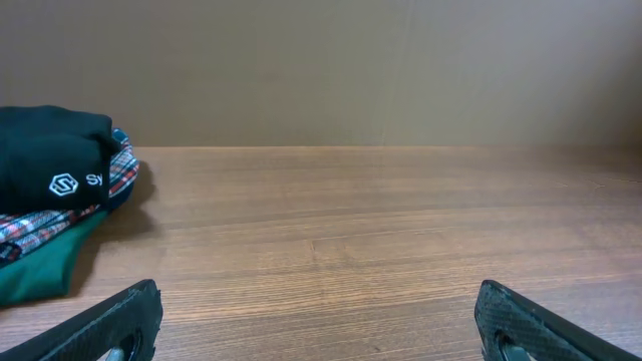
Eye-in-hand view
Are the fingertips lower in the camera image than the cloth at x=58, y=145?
yes

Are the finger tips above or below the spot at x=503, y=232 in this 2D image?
below

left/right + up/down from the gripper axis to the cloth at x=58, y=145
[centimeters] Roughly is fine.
left 28 cm and down 4 cm

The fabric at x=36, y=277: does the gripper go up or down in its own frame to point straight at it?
down

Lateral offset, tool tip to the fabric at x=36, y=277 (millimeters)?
left 246 mm

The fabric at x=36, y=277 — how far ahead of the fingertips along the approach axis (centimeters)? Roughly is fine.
14 cm

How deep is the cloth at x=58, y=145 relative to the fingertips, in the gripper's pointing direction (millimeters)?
248 mm

